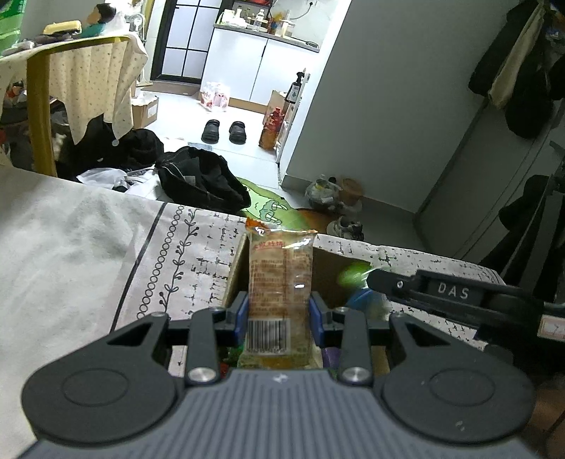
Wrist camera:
(1) What is the true 3D distance from the spot at pixel (405, 143) to the spot at pixel (344, 210)?
A: 0.53 m
B: 1.12 m
Solution: A
(2) The spot at pixel (449, 292) or the spot at pixel (344, 210): which one is farther away from the camera?
A: the spot at pixel (449, 292)
B: the spot at pixel (344, 210)
Solution: B
(3) Depth reading at the spot at pixel (285, 200)?
A: 1.35 m
B: 2.07 m
Solution: A
